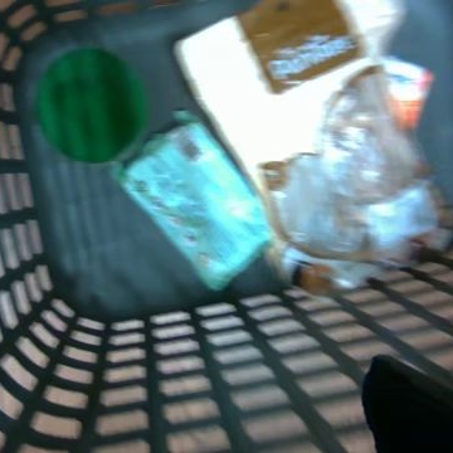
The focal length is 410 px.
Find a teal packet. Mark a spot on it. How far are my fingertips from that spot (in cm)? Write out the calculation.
Where the fingertips would meet: pixel (166, 372), depth ≈ 9.5 cm
Teal packet: pixel (184, 181), depth ≈ 31.8 cm
Ahead = object depth − fingertip depth = 31.8 − 9.5 = 22.3 cm
Right of the fingertips ≈ 1.2 cm
Down from the fingertips ≈ -6.9 cm
Distance = √(ahead² + right² + down²) = √(22.3² + 1.2² + (-6.9)²) = 23.4 cm
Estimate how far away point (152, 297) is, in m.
0.340
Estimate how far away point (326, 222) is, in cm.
31.5
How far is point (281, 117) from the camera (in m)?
0.307
